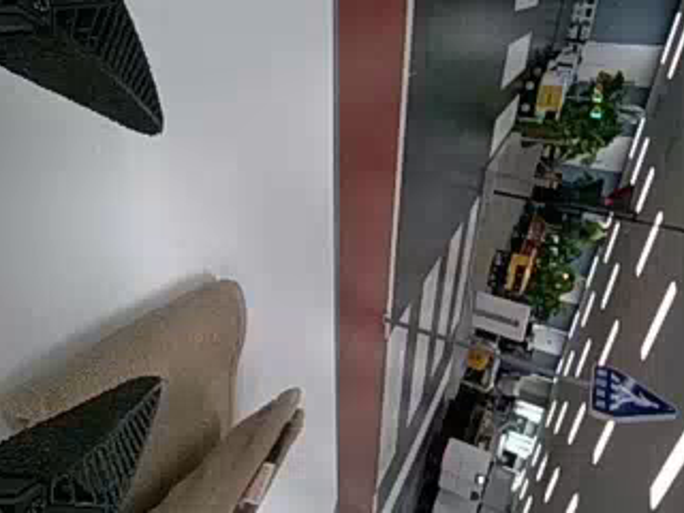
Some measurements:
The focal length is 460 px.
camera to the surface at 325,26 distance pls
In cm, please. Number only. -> 43
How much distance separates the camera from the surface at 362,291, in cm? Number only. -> 319
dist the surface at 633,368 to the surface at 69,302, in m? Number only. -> 7.99
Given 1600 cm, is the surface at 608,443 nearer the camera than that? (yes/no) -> yes
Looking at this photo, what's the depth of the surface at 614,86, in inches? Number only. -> 339
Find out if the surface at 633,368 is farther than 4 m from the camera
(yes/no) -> yes
